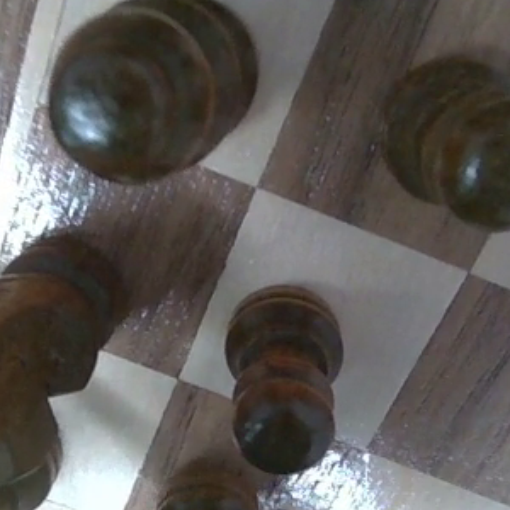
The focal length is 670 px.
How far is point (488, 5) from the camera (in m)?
0.074
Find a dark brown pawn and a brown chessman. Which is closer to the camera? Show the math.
Dark brown pawn: pixel (153, 82), depth: about 4.4 cm
Brown chessman: pixel (21, 345), depth: about 6.7 cm
Comparison: 4.4 < 6.7
Answer: dark brown pawn
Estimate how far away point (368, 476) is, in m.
0.101
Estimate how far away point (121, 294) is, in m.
0.092
